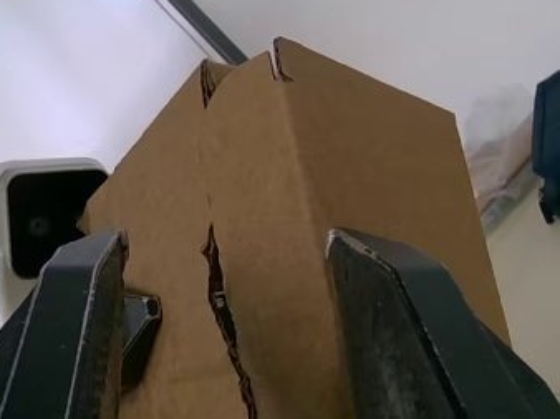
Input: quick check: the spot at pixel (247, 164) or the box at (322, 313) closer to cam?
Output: The box at (322, 313).
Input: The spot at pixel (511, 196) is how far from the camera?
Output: 64.9 centimetres.
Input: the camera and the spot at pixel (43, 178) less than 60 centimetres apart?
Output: Yep.
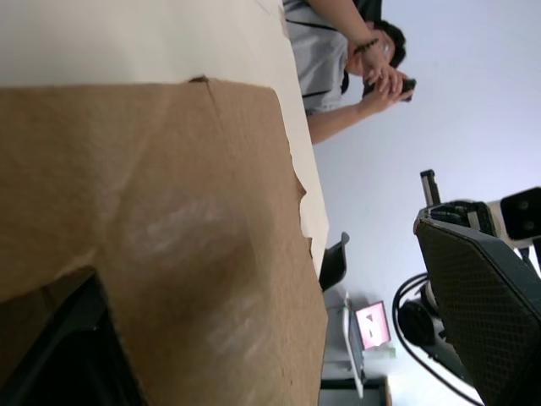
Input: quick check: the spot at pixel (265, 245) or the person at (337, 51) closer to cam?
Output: The spot at pixel (265, 245).
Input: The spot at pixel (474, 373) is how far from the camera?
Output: 7.2 centimetres.
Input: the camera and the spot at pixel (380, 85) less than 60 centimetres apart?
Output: Nope.
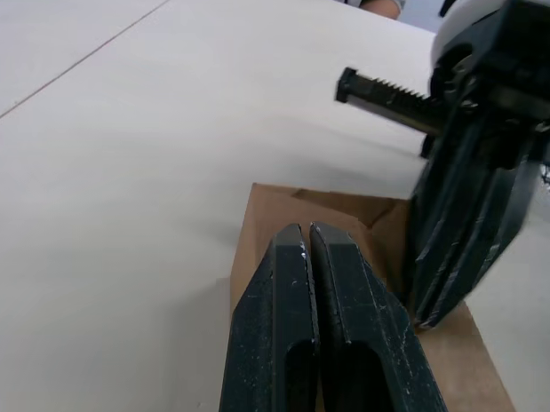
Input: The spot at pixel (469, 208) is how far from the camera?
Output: 10.2 centimetres.
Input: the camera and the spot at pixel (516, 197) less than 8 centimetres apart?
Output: Nope.
